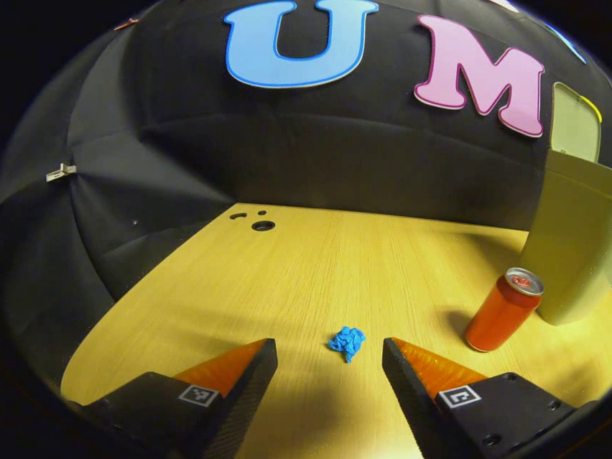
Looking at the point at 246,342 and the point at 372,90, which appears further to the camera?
the point at 372,90

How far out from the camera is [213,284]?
32.2 cm

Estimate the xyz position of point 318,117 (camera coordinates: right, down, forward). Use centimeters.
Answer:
(2.0, -26.2, 42.1)

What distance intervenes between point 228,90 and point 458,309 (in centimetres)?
63.1

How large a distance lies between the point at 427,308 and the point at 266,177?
466mm

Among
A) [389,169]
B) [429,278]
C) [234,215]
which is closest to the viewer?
[429,278]

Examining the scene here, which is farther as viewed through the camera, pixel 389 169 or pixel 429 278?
pixel 389 169

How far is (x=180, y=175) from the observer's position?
54.6 centimetres

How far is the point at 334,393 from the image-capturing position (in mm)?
162

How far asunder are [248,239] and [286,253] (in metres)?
0.099

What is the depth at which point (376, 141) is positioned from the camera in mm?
434

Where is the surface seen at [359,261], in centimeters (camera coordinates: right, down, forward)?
(9.3, 6.3, 38.7)

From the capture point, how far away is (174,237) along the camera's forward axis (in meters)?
0.594

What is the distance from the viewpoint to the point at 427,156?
16.96 inches

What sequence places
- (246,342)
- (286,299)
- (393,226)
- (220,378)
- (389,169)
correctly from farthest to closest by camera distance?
(393,226) > (389,169) > (286,299) > (246,342) > (220,378)

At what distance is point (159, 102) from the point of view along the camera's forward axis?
409 mm

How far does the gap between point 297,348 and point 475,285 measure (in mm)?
316

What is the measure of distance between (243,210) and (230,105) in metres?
0.312

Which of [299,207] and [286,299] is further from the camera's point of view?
[299,207]

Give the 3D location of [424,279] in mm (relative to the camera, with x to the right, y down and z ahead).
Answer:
(193, 92, 331)

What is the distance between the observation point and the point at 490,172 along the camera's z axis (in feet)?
1.332

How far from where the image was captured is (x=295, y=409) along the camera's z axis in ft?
0.478

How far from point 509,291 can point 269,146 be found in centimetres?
51.8
